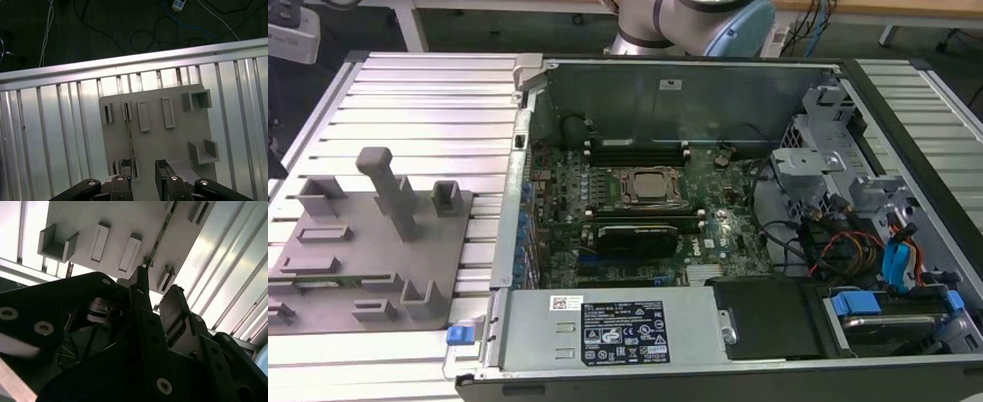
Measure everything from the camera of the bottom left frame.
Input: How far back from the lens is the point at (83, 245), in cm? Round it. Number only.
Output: 31
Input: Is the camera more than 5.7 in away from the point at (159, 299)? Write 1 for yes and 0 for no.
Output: 1
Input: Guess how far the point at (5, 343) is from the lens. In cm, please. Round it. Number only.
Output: 6
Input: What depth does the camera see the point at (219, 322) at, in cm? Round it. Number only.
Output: 38
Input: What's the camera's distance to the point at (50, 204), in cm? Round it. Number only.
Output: 28
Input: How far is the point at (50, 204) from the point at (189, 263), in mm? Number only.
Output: 216
